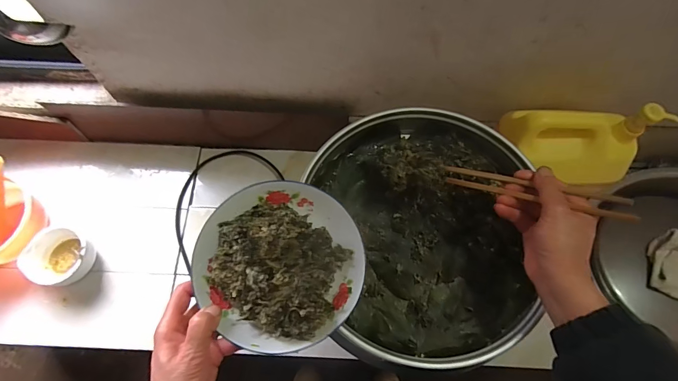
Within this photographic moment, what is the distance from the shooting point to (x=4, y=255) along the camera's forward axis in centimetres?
68.1

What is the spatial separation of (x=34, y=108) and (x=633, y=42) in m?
1.061

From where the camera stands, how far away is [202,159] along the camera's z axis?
0.821 meters

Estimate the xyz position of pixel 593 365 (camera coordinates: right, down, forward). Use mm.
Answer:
(226, 155, 325)

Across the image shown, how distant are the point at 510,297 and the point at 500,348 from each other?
0.102 meters

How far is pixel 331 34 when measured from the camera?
0.538 m

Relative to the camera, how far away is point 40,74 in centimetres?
74.2

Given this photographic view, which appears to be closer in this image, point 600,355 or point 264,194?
point 600,355

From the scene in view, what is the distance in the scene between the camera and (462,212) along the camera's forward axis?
513 millimetres

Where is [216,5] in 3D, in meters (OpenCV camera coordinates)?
(-0.167, -0.253, 0.501)

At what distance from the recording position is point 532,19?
488 millimetres

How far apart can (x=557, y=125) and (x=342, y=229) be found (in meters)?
0.378

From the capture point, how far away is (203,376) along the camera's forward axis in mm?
346

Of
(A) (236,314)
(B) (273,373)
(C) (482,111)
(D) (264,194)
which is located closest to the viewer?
(A) (236,314)

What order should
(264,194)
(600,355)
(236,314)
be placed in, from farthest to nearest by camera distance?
1. (264,194)
2. (236,314)
3. (600,355)

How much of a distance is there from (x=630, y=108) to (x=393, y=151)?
16.92 inches

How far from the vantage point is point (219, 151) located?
0.830 metres

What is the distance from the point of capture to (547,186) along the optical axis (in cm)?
39.3

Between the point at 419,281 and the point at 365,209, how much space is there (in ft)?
0.418

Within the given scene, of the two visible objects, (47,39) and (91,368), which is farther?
(91,368)

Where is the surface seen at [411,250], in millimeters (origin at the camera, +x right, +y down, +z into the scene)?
(102, 85, 519)

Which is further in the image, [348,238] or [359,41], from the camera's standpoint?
[359,41]

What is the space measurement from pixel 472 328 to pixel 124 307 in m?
0.655
